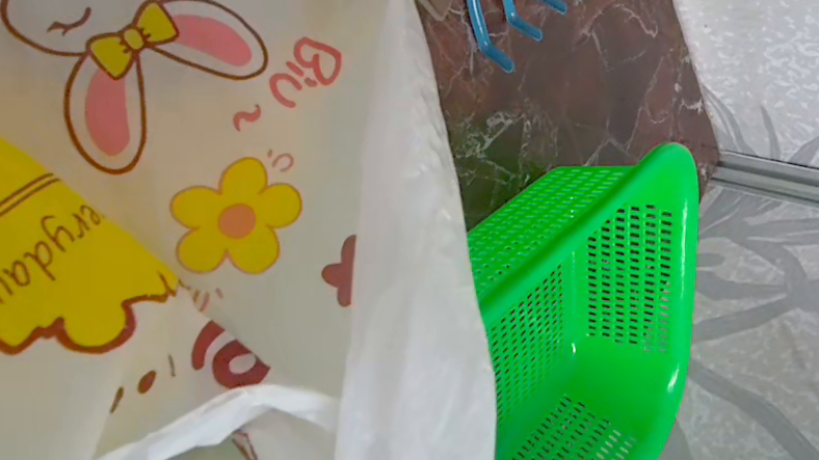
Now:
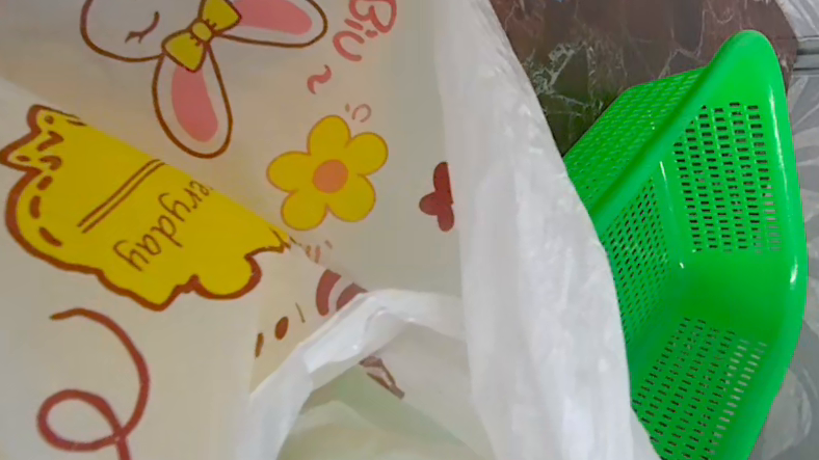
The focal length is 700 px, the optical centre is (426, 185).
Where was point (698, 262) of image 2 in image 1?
[589, 347]
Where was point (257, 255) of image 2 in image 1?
[135, 305]
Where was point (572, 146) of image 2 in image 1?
[491, 214]
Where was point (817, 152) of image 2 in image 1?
[717, 260]
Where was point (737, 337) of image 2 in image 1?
[611, 428]
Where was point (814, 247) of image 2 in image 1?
[698, 351]
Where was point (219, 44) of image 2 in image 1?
[149, 56]
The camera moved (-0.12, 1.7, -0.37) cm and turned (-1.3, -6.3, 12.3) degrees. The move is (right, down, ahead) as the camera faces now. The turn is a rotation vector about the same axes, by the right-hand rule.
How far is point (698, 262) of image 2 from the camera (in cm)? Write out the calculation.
Same point in image 1: (589, 347)
Lens distortion: small, but non-square pixels can throw off triangulation
Depth by eye ≈ 61.1 cm
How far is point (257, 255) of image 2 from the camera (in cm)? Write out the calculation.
Same point in image 1: (135, 305)
Lens distortion: small
Without the rotation = (135, 305) rotated by (1.3, 6.3, -12.3) degrees = (251, 334)
Parallax in y = 334 - 255 = 79 px
Pixels from centre = 334 - 185 = 149 px
Depth = (focal length · move down - pixels from centre · move ahead) / parallax = (700 · 1.7 - 149 · (-0.37)) / 79 = (1190 - (-55.13)) / 79 = 1245.13 / 79 = 15.8 cm
